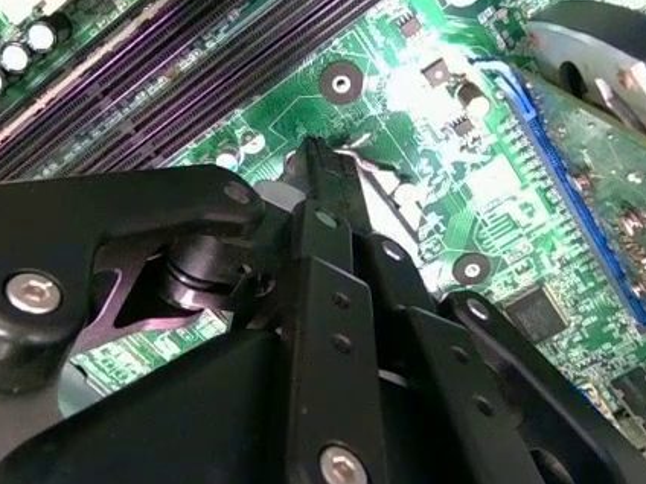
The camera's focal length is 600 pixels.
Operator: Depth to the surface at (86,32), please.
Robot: 5.9 in
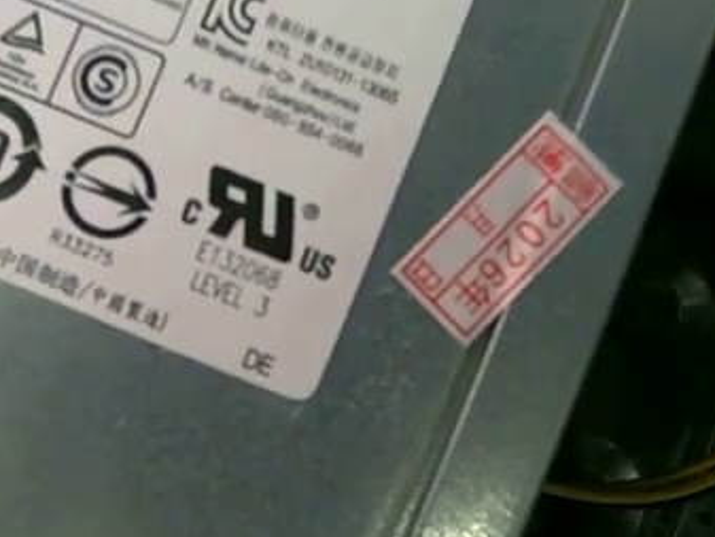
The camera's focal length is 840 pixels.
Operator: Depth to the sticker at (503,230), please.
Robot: 2.2 in
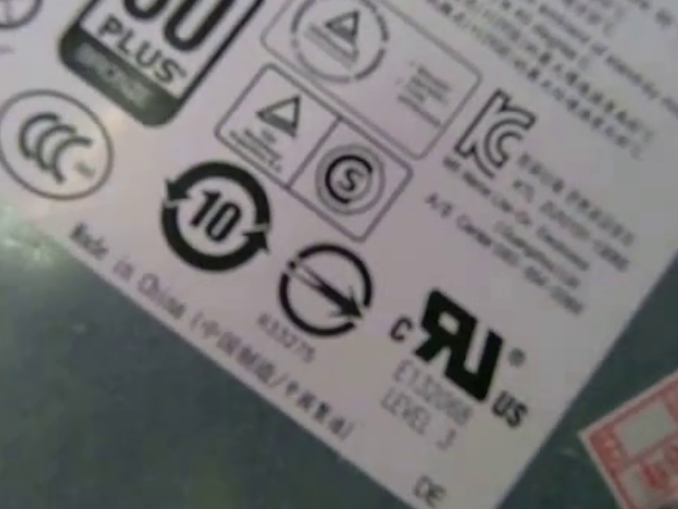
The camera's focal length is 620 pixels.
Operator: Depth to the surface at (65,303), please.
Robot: 1.5 in
